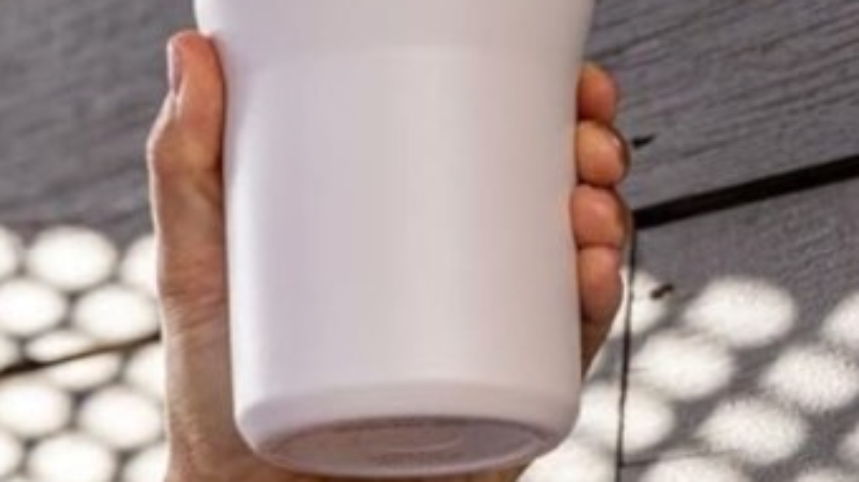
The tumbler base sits 106 centimetres from the camera.
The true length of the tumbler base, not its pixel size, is 7 centimetres.
